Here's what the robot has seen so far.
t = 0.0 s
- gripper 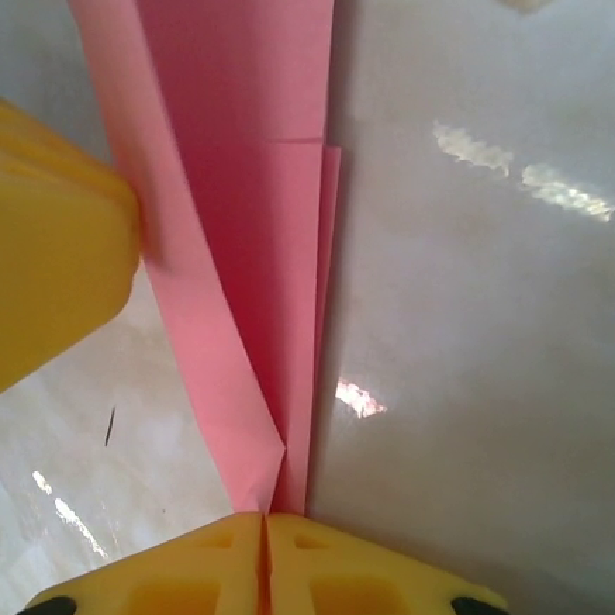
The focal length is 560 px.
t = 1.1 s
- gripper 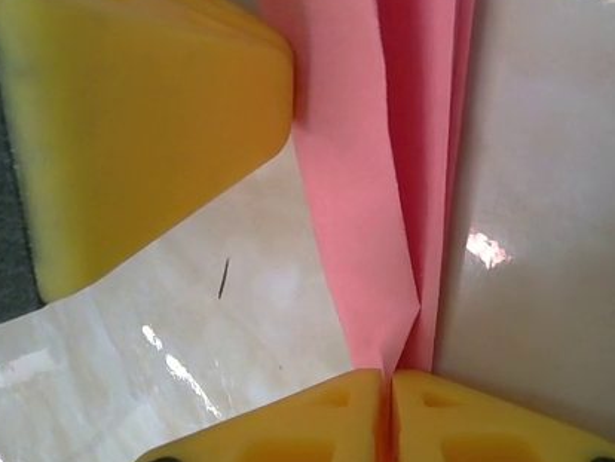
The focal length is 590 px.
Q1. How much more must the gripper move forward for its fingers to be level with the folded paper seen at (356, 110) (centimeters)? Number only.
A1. 1.1

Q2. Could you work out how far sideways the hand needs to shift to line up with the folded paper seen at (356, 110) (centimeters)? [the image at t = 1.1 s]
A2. left by 0.5

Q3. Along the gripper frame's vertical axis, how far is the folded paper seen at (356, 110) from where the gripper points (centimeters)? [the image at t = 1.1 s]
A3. up by 4.4

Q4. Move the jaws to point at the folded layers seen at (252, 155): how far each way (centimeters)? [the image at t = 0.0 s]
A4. left by 0.2, then up by 6.0

